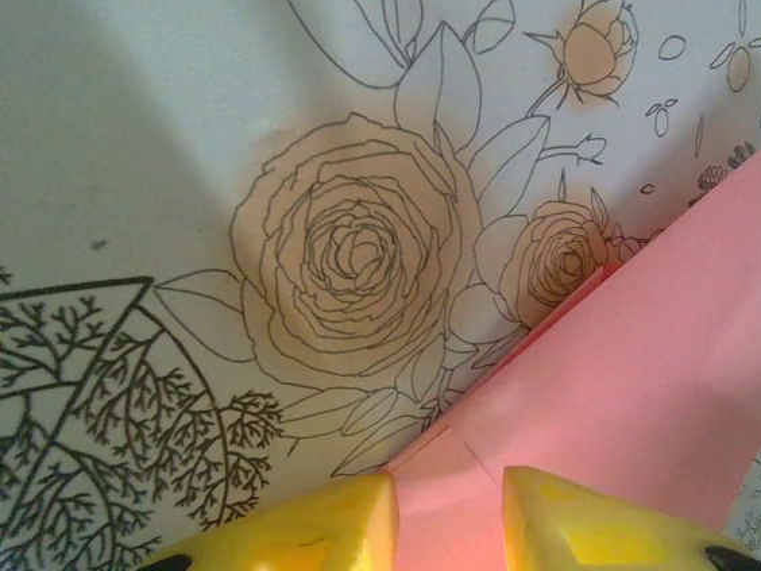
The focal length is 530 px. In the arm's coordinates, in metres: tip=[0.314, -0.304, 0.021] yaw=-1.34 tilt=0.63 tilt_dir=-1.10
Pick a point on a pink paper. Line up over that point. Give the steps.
Pink paper: pixel (645, 398)
Spot straight below the gripper: (433, 483)
Offset right in the image ≈ 0.059 m
Offset up in the image ≈ -0.001 m
Image right, in the arm's axes = (cos(yaw), sin(yaw)) = (cos(-1.34), sin(-1.34)) = (0.229, -0.973)
Image up, in the arm's axes = (-sin(yaw), cos(yaw)) = (0.973, 0.229)
Move = offset right × image right + offset up × image up = 0.059 × (0.229, -0.973) + (-0.001) × (0.973, 0.229) = (0.013, -0.058) m
New position = tip + move = (0.314, -0.304) + (0.013, -0.058) = (0.327, -0.362) m
Distance to move = √(0.013² + (-0.058)²) = 0.059 m
Lined up to begin with (within 0.02 m)? 0.059 ≥ 0.02, so no
